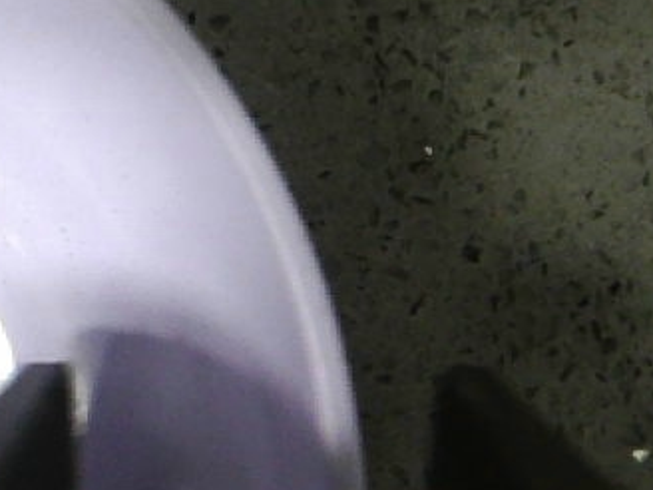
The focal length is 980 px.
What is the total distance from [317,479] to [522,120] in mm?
75

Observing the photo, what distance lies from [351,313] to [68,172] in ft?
0.158

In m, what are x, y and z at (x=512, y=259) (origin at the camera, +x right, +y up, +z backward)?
(0.027, -0.002, -0.147)

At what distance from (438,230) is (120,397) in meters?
0.052

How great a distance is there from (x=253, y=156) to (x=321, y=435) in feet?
0.082

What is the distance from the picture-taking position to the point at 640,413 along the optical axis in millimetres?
148

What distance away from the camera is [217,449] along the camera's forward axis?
0.362 ft

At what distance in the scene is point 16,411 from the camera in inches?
3.92

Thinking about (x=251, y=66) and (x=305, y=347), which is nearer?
(x=305, y=347)

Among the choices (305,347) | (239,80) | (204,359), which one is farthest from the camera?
(239,80)

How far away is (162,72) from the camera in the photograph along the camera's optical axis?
0.090m

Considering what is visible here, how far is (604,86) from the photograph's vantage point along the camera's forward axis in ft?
0.485

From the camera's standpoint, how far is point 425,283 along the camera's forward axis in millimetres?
146

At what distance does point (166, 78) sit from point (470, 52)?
0.224 ft

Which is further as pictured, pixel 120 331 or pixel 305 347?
pixel 120 331

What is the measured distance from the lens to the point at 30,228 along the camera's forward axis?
12.3 cm

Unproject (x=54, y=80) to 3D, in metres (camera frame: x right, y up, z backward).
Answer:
(-0.030, 0.018, -0.106)

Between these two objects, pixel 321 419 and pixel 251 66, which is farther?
pixel 251 66

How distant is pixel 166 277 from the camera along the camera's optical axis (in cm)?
11.1

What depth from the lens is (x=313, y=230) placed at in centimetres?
14.4

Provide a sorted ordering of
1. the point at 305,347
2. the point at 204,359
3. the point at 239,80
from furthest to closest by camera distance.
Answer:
1. the point at 239,80
2. the point at 204,359
3. the point at 305,347

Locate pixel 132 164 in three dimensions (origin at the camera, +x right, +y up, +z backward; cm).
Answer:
(-2.1, 0.9, -10.6)

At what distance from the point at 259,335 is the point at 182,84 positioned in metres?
0.026
